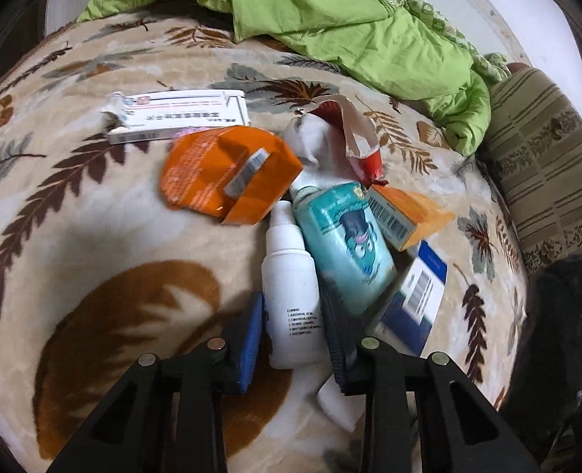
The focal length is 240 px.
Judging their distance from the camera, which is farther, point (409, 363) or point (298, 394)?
point (298, 394)

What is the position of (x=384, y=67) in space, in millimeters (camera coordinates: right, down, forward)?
(194, -355, 369)

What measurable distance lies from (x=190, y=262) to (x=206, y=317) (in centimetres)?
3.2

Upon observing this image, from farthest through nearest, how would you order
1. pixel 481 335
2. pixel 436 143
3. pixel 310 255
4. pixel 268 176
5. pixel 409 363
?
pixel 436 143
pixel 481 335
pixel 310 255
pixel 268 176
pixel 409 363

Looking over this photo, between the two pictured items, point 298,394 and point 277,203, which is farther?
point 277,203

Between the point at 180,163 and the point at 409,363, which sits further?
the point at 180,163

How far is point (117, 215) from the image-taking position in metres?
0.11

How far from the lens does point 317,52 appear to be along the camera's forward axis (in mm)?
349

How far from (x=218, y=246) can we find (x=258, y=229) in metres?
0.03

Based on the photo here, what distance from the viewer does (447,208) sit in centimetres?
26.6

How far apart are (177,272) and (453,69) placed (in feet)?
2.19

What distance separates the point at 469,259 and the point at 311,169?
0.24 meters

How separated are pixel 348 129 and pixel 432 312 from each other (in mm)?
129

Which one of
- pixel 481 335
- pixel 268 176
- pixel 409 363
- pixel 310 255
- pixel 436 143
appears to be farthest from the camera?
pixel 436 143

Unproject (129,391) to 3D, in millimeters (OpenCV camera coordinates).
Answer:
(-51, 48, 48)

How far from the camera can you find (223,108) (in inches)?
6.51

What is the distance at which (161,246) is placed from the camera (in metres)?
0.12

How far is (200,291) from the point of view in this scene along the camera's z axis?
0.11m

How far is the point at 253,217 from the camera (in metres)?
0.13

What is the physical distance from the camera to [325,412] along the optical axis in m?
0.10

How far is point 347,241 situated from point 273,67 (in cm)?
28.2

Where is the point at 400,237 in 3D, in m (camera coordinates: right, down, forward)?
(0.070, 0.000, 0.139)

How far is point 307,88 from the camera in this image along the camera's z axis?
0.26 meters
